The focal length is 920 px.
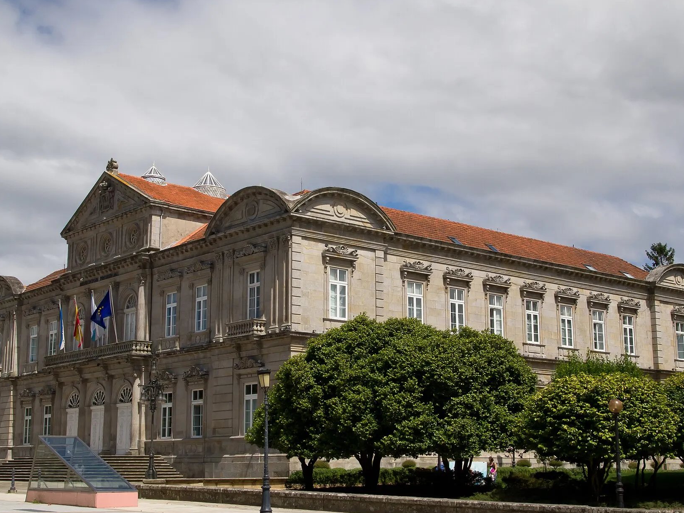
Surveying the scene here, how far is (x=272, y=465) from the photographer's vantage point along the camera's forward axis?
36.5 meters

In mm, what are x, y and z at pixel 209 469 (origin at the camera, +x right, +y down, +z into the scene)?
(-5668, 9136, 39287)

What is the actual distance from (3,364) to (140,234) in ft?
60.0

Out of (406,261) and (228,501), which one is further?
(406,261)

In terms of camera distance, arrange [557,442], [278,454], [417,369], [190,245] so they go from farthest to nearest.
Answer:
1. [190,245]
2. [278,454]
3. [417,369]
4. [557,442]

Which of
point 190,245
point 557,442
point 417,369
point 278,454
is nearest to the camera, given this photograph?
point 557,442

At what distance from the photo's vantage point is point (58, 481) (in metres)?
28.9

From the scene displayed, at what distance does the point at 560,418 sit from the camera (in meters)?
25.2

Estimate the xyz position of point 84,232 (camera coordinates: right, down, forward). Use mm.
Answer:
(-14470, -1346, 51495)

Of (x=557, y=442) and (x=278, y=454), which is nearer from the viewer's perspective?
(x=557, y=442)

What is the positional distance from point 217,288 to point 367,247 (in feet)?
23.2

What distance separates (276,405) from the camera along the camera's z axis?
3188cm

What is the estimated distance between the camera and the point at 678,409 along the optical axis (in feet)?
87.8

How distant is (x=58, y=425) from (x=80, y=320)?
6.16 metres

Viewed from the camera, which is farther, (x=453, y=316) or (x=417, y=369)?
(x=453, y=316)

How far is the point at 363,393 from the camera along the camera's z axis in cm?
2967

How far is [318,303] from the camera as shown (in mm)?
38301

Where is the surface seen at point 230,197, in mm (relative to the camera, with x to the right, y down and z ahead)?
(-4944, -2628, 40654)

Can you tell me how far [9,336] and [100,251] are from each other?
13.1 m

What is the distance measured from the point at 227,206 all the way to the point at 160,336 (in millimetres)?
8069

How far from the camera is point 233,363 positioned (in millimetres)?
39560

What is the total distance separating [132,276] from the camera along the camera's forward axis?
4703cm

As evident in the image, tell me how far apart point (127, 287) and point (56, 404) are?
9.43m
